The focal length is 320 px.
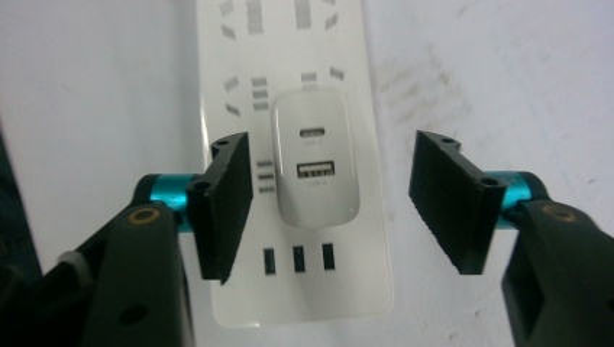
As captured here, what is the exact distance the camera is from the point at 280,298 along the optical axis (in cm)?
14.6

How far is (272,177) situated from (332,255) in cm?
4.7

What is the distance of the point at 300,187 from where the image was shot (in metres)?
0.152

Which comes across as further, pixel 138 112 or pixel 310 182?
pixel 138 112

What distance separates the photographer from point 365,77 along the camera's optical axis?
0.517ft

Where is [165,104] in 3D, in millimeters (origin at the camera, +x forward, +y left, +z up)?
(191, 86, 42)

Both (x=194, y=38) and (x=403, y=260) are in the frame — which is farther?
(x=194, y=38)

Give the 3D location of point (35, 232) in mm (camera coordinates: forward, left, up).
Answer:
(185, 161, -35)

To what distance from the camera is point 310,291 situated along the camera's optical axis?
0.146 m

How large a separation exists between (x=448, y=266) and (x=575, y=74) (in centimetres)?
13.6

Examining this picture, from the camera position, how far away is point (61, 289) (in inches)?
2.43

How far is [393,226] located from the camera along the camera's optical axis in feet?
0.582

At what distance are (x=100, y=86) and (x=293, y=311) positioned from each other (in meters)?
0.177

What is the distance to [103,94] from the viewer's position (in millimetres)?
194

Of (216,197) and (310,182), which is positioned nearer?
(216,197)

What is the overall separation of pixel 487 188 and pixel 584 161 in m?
0.154

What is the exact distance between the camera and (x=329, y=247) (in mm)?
148

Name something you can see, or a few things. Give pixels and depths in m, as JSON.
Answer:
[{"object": "charger", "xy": [316, 158], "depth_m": 0.154}, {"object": "strip", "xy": [290, 288], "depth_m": 0.147}]
